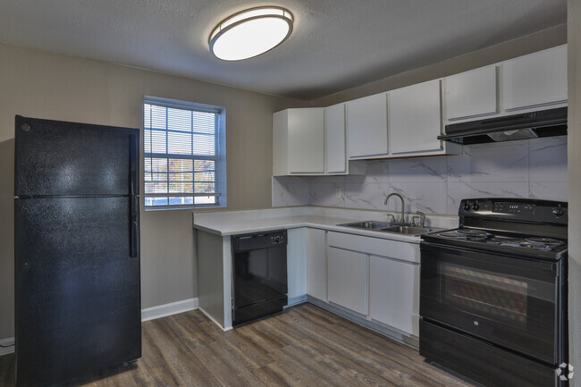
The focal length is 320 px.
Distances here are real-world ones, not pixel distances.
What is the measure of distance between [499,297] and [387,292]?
0.83 metres

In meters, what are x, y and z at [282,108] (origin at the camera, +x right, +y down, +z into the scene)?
(-0.10, -1.08, 4.02)

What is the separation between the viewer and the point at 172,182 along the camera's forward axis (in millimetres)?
3215

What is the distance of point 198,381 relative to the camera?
2.07m

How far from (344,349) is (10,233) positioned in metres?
2.73

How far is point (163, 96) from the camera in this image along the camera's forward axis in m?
3.09

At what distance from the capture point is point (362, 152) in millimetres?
3135

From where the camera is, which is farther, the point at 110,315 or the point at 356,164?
the point at 356,164

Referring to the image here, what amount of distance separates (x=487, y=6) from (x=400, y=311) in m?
2.17

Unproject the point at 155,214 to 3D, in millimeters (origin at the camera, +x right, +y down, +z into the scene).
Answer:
(-1308, 207, 3062)

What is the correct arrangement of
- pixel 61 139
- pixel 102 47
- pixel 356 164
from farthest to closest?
pixel 356 164 > pixel 102 47 > pixel 61 139

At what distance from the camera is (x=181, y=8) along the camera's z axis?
6.43 ft

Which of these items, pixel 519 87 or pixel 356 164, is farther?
pixel 356 164

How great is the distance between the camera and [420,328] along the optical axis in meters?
2.27

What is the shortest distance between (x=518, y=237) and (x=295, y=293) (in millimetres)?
2005

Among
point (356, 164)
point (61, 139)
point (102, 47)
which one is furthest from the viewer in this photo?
point (356, 164)

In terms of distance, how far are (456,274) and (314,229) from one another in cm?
145

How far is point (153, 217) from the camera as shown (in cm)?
305

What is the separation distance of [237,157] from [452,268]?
241 cm

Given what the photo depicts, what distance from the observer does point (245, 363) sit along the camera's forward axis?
228 cm

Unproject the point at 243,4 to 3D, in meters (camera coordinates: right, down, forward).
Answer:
(-0.29, -1.15, 1.93)

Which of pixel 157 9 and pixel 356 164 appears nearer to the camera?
pixel 157 9

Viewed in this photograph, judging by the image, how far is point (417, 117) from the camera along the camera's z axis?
105 inches
